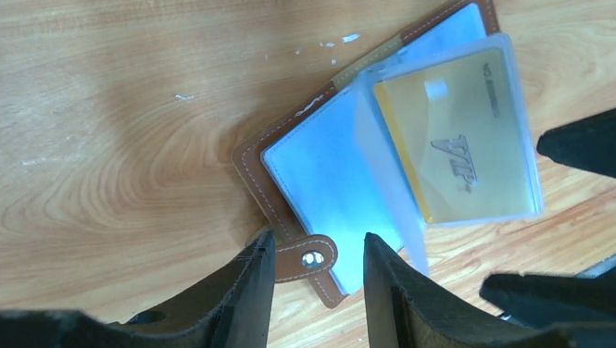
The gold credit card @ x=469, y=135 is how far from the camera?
Around 17.7 centimetres.

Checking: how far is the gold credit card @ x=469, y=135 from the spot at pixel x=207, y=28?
Around 11.9 centimetres.

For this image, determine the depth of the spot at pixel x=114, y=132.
Around 15.6 centimetres.

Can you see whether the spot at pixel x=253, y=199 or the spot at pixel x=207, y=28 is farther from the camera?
The spot at pixel x=253, y=199.

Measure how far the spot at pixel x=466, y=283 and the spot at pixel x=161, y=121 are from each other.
Around 21.8 centimetres.

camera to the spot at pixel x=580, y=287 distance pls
Around 10.4 centimetres.

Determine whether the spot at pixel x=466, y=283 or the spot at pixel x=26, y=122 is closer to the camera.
The spot at pixel x=26, y=122.

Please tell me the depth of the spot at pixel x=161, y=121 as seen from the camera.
Around 16.2 centimetres.

